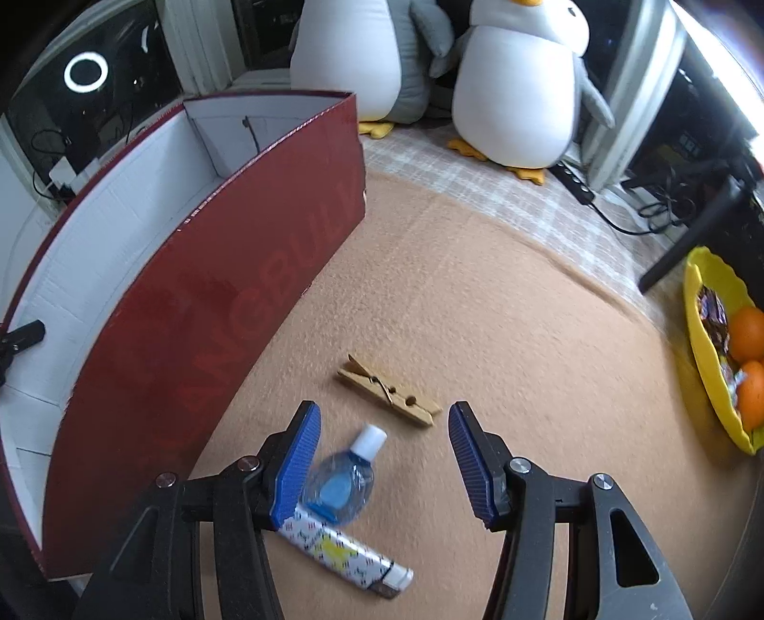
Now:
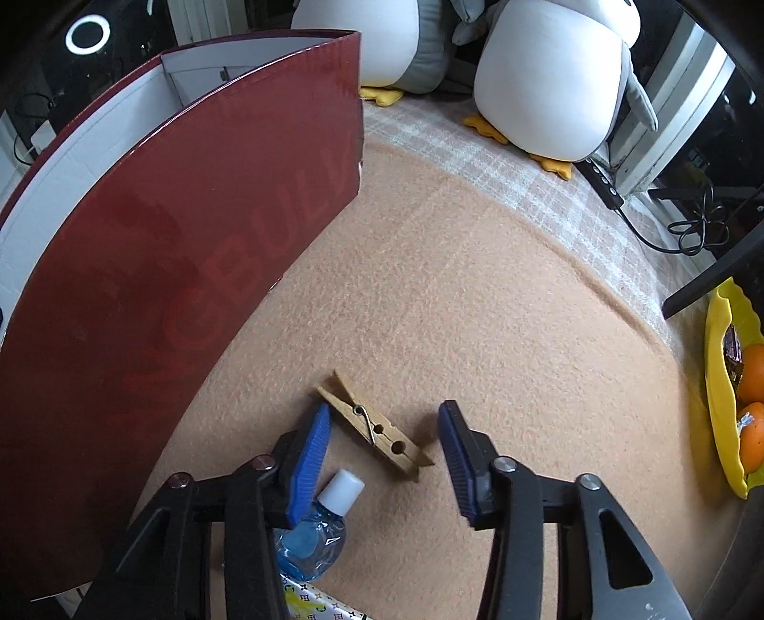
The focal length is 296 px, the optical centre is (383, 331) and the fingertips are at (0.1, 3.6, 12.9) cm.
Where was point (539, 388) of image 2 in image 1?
[523, 355]
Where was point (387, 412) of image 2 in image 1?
[400, 378]
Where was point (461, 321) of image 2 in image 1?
[454, 306]
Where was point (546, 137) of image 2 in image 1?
[517, 150]
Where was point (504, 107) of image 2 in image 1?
[478, 128]
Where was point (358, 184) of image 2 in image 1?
[364, 208]
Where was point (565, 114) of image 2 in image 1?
[530, 128]
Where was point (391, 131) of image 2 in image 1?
[386, 161]
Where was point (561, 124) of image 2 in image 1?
[527, 137]
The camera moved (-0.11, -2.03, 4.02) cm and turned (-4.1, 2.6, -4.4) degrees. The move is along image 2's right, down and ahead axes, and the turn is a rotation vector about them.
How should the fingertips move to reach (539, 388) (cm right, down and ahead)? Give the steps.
In image 1: (523, 355)
Lens distortion: noticeable, but triangulation still works here
Without the rotation = (523, 355) rotated by (4.1, -2.6, 4.4) degrees = (505, 343)
Parallax in y = 343 - 388 = -45 px
Pixels from centre = 343 - 331 = 12 px
Depth = (focal length · move down - pixels from centre · move ahead) / parallax = (296 · (-2.03) - 12 · 4.02) / (-45) = (-600.88 - 48.24) / (-45) = -649.12 / (-45) = 14.4 cm
Right of the camera ≈ 8.6 cm
Down from the camera ≈ 3.1 cm
Offset = (right, down, depth) - fingertips = (8.6, 3.1, 14.4) - (0.1, 3.6, 12.9) = (8.5, -0.5, 1.5) cm
Between the fingers? no
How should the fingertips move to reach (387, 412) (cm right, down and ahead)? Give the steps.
In image 1: (400, 378)
Lens distortion: small
Without the rotation = (400, 378) rotated by (4.1, -2.6, 4.4) degrees = (384, 357)
Parallax in y = 357 - 412 = -55 px
Pixels from centre = 357 - 331 = 26 px
Depth = (focal length · move down - pixels from centre · move ahead) / parallax = (296 · (-2.03) - 26 · 4.02) / (-55) = (-600.88 - 104.52) / (-55) = -705.4 / (-55) = 12.8 cm
Right of the camera = (x - centre x) · depth / focal length = (387 - 383) · 12.8 / 296 = 0.2 cm
Down from the camera = (y - centre y) · depth / focal length = (412 - 331) · 12.8 / 296 = 3.5 cm
Offset = (right, down, depth) - fingertips = (0.2, 3.5, 12.8) - (0.1, 3.6, 12.9) = (0.1, -0.1, -0.1) cm
Between the fingers? yes
